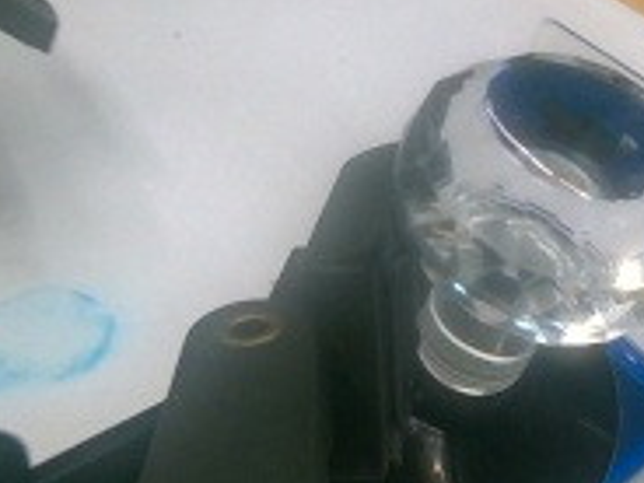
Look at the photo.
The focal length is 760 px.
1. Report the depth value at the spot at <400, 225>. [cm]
8.6 cm.
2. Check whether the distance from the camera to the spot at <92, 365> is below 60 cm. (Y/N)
Y.
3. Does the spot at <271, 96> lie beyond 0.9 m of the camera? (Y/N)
N.
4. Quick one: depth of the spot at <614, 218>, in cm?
7.6 cm.
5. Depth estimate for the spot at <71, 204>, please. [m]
0.348 m.
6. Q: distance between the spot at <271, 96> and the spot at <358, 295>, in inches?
13.3 in.
